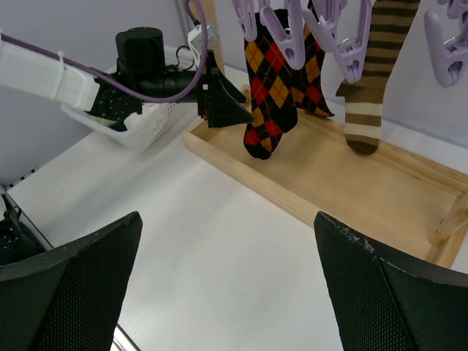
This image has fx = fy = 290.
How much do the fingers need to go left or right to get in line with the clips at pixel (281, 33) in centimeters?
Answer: right by 4.6 centimetres
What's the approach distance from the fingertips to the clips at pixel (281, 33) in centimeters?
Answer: 17.8 centimetres
